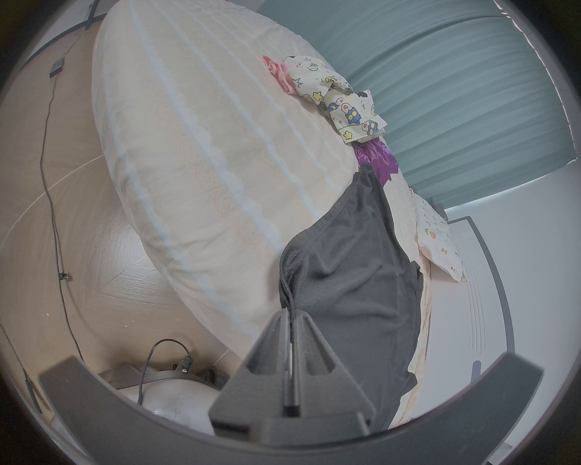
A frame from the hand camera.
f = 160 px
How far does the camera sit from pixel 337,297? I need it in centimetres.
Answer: 17.3
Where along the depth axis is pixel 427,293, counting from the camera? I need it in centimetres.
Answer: 65.8
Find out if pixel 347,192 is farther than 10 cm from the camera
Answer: Yes
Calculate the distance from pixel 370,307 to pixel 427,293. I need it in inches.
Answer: 31.0
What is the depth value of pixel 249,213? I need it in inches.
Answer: 5.4
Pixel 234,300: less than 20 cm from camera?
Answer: Yes
